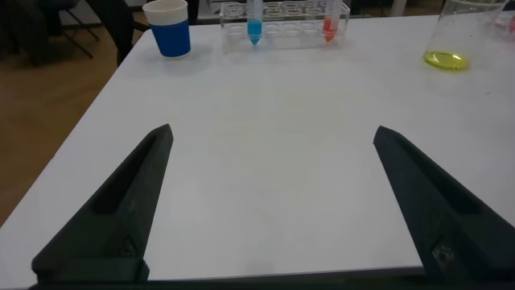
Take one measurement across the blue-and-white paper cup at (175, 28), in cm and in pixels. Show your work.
Real span ≈ 6.4 cm
Opposite edges: (152, 30), (188, 27)
Span in pixels = √((188 - 152)² + (30 - 27)²) = 36 px
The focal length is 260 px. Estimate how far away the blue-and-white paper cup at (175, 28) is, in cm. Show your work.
Distance = focal length × real span / span in pixels = 260 × 6.4 / 36 = 46.2 cm
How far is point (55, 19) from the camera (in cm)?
215.6
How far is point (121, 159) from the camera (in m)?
0.31
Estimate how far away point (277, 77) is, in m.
0.44
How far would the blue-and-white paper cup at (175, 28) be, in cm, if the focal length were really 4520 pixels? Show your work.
Distance = focal length × real span / span in pixels = 4520 × 6.4 / 36 = 803.6 cm
